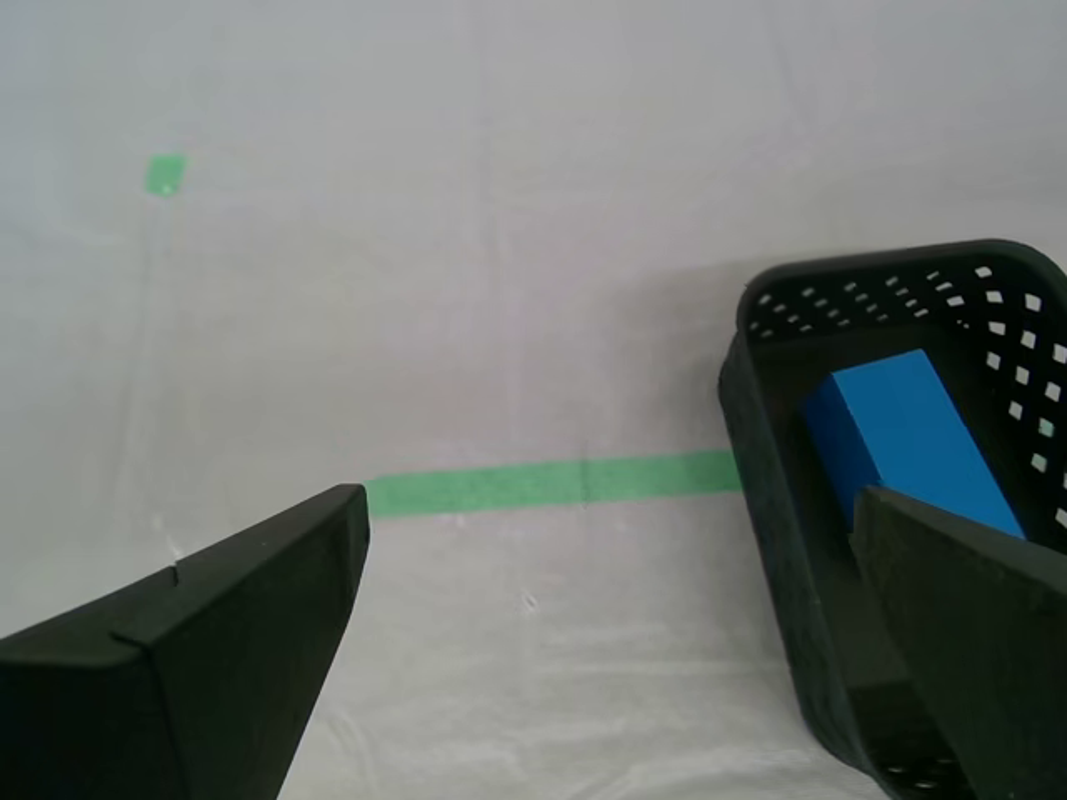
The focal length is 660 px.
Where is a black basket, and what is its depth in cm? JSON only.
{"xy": [984, 304], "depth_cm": 28.7}
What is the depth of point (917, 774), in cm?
22.4
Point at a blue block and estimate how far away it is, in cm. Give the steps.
Location: (887, 429)
Edges: (839, 502), (968, 434)
Size in pixels = √((968 − 839)² + (502 − 434)²) = 146 px
Actual size ≈ 5.5 cm
Depth = focal length × actual size ÷ size in pixels = 660 × 5.5 ÷ 146 = 24.9 cm
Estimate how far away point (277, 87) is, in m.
0.370
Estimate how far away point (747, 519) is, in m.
0.280
